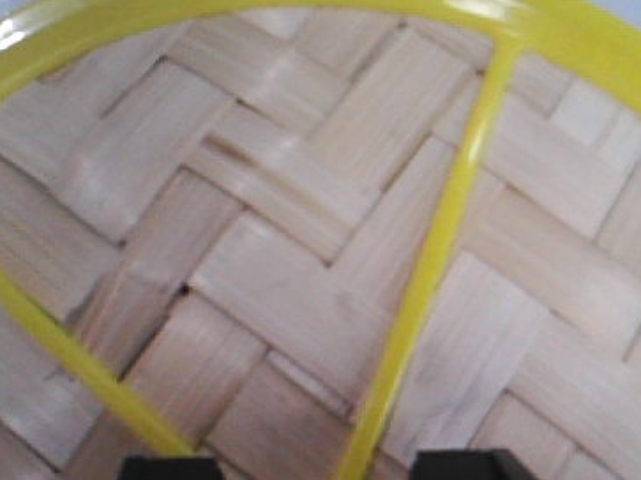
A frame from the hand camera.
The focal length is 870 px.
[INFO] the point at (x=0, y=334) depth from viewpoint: 0.141 m
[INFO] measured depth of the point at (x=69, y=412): 0.136 m
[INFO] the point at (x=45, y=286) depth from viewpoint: 0.142 m
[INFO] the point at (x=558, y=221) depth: 0.148 m
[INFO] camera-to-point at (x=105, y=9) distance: 0.161 m
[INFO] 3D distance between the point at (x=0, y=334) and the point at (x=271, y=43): 0.068 m
